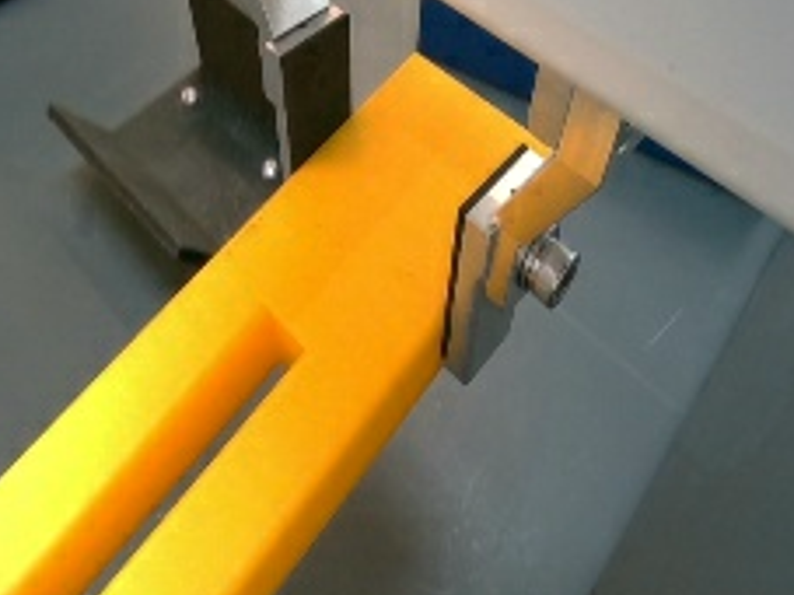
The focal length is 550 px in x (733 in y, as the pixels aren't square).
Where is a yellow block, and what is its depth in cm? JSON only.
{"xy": [341, 278], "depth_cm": 13.9}
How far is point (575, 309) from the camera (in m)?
0.283
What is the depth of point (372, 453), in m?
0.134
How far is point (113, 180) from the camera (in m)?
0.273
